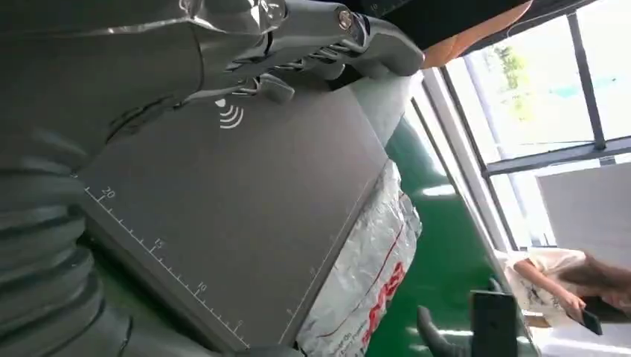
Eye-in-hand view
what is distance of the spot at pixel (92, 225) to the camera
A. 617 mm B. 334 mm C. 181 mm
C. 181 mm
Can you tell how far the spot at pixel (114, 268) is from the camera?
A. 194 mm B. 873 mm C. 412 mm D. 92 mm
A. 194 mm
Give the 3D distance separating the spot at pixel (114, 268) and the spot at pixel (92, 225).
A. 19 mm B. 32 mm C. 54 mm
B. 32 mm
